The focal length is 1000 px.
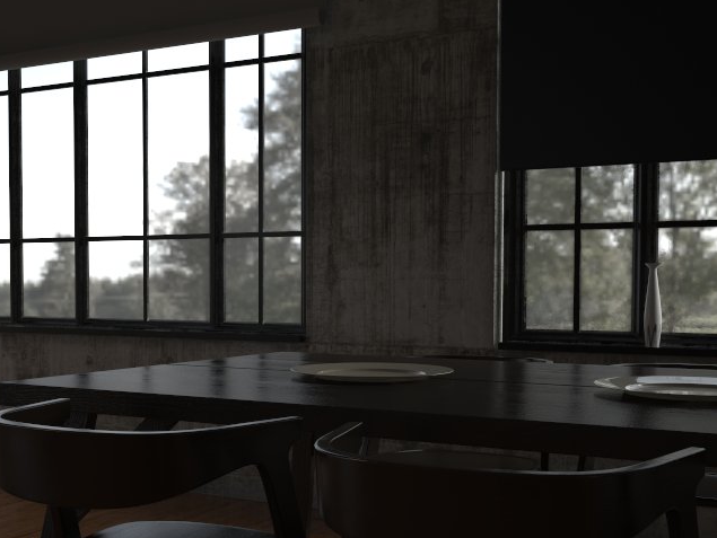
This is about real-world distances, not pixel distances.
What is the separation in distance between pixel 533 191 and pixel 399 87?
935 millimetres

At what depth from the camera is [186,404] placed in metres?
2.65

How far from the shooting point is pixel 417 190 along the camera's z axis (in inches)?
214

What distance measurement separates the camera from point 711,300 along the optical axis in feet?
15.8

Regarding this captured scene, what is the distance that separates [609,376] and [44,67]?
495cm

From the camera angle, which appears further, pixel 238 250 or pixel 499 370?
pixel 238 250

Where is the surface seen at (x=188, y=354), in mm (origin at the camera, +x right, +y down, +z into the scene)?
(-1055, 531, 6146)

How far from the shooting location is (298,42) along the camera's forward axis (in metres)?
5.92

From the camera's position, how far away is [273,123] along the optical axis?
5995mm

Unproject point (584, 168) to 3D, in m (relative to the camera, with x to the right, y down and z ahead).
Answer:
(1.14, -0.50, 5.13)

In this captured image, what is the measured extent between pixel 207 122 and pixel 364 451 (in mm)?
2850

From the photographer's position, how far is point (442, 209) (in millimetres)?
5374

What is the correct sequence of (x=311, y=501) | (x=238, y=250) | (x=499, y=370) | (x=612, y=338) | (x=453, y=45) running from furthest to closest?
(x=238, y=250) → (x=453, y=45) → (x=612, y=338) → (x=311, y=501) → (x=499, y=370)

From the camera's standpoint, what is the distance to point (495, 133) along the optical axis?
524 cm

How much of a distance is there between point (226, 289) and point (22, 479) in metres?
3.97

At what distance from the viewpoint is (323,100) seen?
5.72 metres

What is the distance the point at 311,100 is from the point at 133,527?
3417 mm

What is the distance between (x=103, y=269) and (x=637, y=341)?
350 centimetres

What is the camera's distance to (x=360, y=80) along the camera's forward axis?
5.62 m

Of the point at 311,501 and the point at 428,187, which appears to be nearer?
the point at 311,501

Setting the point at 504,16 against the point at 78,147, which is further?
the point at 78,147

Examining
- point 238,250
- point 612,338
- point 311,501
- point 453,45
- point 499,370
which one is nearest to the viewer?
point 499,370

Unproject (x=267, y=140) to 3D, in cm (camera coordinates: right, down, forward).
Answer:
(-55, -77, 602)
